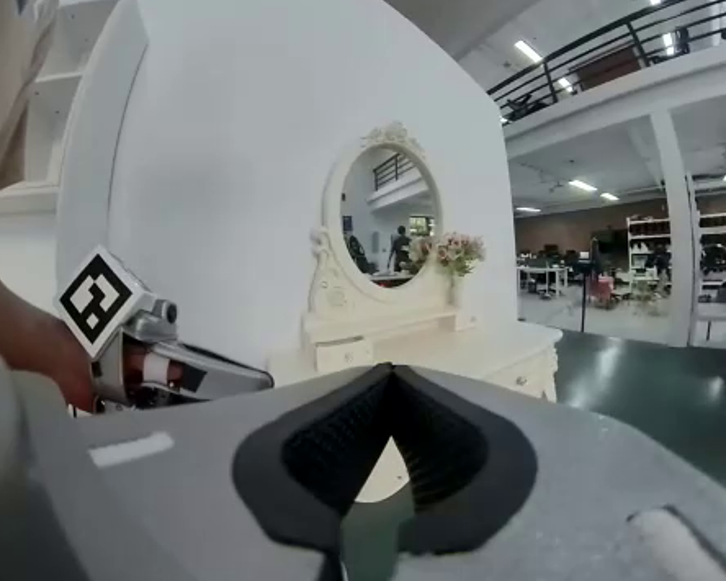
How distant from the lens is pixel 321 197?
82.5 cm

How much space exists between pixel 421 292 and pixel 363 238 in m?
0.316

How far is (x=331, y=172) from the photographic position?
803 millimetres

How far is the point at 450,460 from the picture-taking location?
0.073 m

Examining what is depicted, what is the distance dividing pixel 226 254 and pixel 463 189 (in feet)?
3.375

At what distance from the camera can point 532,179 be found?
3.694 meters

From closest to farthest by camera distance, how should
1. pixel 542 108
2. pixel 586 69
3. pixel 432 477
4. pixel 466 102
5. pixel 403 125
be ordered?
pixel 432 477 < pixel 403 125 < pixel 466 102 < pixel 586 69 < pixel 542 108

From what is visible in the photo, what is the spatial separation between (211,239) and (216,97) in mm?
495

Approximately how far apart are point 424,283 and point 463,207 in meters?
0.421

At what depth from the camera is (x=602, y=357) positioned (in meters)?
1.721

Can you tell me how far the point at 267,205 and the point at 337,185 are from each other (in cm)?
24.5

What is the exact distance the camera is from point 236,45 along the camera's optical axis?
2.016 ft

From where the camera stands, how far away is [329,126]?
0.792 metres

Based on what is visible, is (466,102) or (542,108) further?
(542,108)

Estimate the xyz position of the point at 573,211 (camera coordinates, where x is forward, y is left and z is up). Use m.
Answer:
(4.355, -4.869, 1.690)

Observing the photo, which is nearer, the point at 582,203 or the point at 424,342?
the point at 424,342

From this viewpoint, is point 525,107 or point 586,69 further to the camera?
point 525,107

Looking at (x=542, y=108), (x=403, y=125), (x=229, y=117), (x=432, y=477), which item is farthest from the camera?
(x=542, y=108)

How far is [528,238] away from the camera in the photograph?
5.278 m

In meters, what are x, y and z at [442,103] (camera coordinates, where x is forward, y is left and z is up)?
(0.972, -0.379, 0.919)

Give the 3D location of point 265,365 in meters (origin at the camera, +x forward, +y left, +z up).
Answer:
(0.823, 0.328, -0.257)

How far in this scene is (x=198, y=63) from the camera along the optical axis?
587 mm

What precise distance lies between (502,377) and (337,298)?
1.895ft
